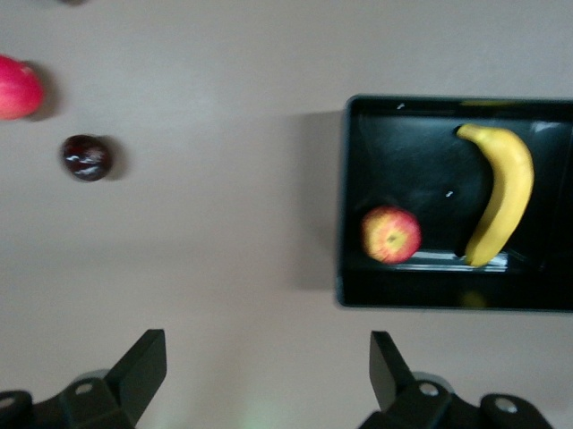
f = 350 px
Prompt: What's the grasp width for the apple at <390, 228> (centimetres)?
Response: around 7.1cm

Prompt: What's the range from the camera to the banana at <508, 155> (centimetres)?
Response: around 40.9cm

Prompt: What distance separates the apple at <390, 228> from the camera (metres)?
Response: around 0.422m

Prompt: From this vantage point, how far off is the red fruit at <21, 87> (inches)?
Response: around 16.2in

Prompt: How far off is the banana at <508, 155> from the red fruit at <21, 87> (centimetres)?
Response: around 58.7cm

